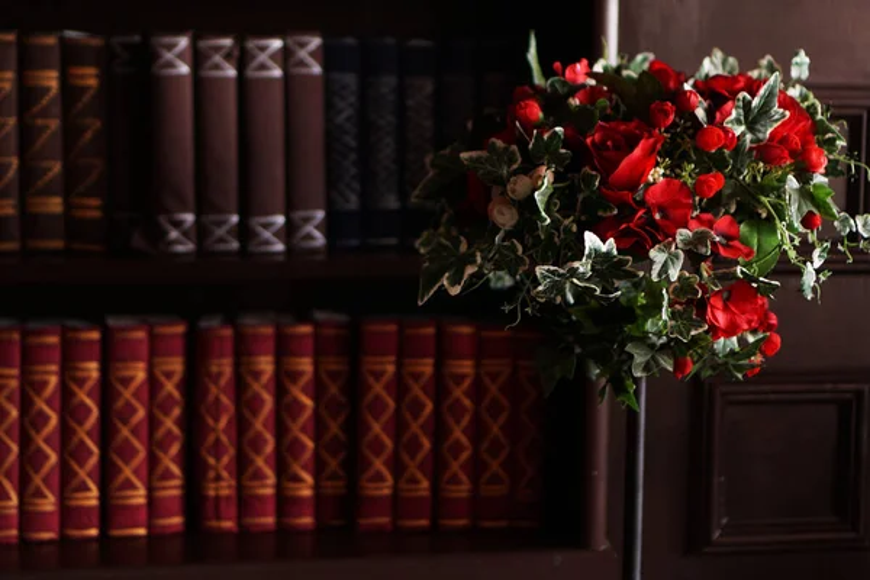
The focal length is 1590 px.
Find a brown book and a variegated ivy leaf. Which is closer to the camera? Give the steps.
Brown book: at (171, 142), depth ≈ 163.6 cm
Variegated ivy leaf: at (757, 112), depth ≈ 144.7 cm
Comparison: 144.7 < 163.6
Closer to the camera: variegated ivy leaf
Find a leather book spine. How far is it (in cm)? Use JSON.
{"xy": [305, 142], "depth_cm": 166.5}
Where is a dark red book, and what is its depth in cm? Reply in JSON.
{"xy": [41, 431], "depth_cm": 164.1}
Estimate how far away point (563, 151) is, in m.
1.453
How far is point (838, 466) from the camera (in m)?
1.835
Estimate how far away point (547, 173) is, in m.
1.449
